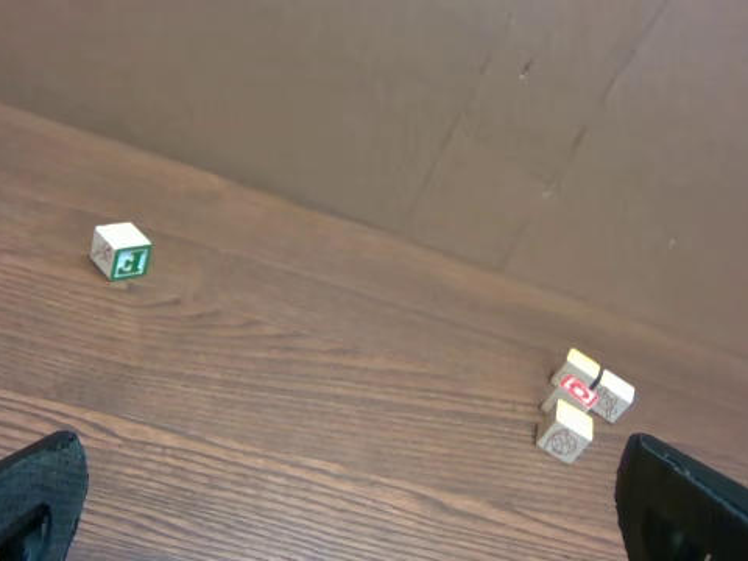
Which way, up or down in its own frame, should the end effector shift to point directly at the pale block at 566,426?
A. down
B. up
A
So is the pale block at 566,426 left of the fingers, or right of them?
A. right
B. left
A
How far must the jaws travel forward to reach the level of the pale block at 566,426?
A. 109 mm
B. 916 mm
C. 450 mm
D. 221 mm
D
